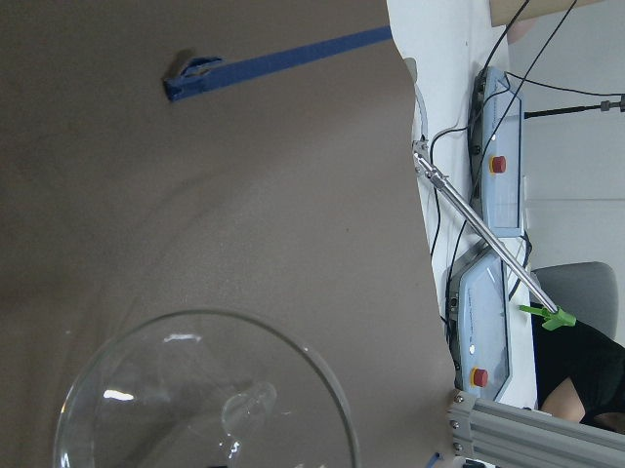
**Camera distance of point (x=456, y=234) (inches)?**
roughly 28 in

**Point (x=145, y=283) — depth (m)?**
roughly 0.20 m

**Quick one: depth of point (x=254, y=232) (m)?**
roughly 0.25 m

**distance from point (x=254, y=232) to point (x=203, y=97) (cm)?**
roughly 7 cm

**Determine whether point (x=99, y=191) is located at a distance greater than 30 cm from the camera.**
no

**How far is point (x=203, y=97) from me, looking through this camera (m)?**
roughly 0.22 m

